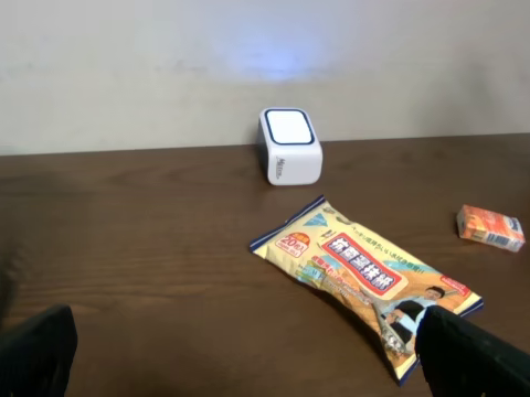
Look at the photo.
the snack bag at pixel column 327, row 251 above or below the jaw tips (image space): above
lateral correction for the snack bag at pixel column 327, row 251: right
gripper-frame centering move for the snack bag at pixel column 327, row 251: 0.091m right / 0.153m down
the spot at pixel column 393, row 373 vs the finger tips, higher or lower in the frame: lower
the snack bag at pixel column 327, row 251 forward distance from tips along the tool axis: 0.257m
